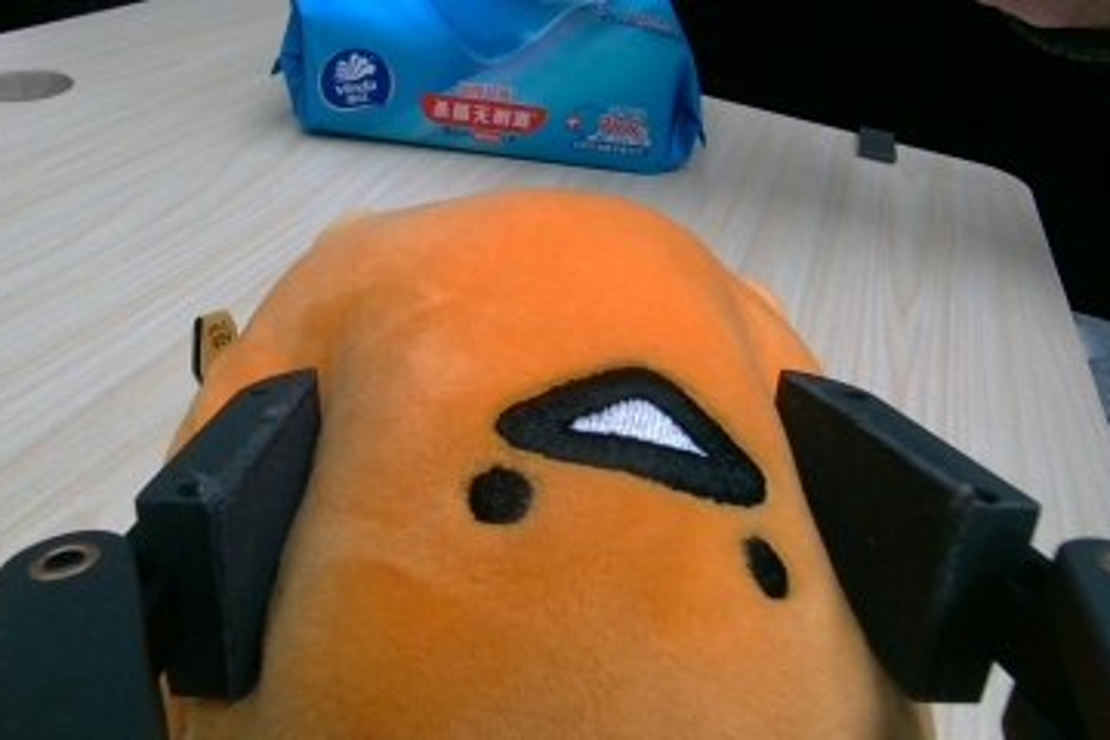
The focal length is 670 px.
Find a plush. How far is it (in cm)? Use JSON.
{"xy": [556, 578], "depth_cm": 6.4}
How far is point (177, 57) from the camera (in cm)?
41.2
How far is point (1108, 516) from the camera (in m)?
0.20
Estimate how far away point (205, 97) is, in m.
0.37
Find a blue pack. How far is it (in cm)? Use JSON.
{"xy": [553, 81], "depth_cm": 31.2}
